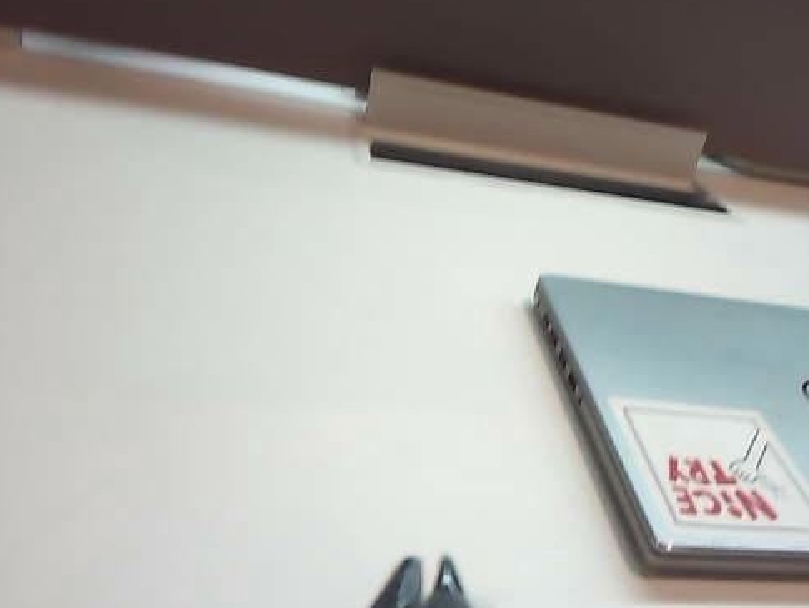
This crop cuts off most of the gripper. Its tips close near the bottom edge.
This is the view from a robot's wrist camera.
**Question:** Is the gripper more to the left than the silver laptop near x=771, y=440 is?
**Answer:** yes

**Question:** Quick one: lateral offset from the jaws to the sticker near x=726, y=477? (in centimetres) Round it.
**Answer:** 11 centimetres right

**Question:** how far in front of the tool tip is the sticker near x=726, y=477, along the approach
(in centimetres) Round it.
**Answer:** 20 centimetres

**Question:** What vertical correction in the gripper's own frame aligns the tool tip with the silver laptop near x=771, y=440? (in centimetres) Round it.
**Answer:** 18 centimetres down

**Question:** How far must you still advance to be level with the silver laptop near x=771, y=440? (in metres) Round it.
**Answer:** 0.24 metres

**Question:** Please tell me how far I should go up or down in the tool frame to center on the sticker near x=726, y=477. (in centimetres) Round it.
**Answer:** 17 centimetres down

